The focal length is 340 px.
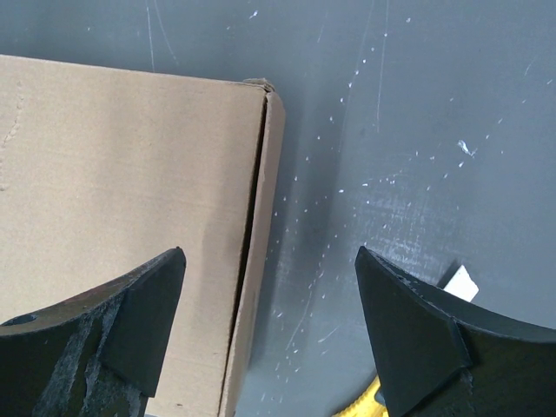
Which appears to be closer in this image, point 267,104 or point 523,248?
point 267,104

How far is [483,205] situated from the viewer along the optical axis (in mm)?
215

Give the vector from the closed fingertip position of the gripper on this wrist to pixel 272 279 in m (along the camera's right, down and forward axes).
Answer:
(0.000, 0.027, 0.086)

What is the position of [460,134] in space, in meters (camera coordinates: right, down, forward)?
(0.115, -0.049, 0.214)

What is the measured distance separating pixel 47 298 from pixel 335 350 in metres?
0.18

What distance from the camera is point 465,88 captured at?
21.1 cm

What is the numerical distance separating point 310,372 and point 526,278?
0.15 m

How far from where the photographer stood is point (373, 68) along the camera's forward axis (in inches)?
8.55

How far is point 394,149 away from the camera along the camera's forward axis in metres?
0.22

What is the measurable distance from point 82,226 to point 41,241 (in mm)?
27

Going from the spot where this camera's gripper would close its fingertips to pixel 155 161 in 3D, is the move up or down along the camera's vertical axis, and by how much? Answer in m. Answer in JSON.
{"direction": "up", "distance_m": 0.046}

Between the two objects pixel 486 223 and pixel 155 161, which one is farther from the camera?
pixel 486 223

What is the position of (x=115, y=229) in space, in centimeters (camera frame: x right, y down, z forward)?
(-8.7, 1.0, 18.2)

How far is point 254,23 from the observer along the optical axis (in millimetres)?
224

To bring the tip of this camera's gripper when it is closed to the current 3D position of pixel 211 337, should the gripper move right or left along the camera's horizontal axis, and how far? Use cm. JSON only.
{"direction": "left", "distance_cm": 3.1}

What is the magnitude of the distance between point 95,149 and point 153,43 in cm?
9.9

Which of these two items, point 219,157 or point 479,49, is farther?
point 479,49

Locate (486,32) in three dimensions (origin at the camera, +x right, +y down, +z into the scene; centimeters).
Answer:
(12.9, -11.0, 20.8)

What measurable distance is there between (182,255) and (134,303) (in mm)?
56

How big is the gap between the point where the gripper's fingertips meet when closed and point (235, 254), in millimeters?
32

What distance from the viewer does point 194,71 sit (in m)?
0.23

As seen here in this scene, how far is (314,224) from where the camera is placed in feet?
0.75

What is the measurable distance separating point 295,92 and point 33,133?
0.15 metres

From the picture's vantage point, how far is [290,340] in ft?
0.78

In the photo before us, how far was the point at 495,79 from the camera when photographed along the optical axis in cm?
20.9
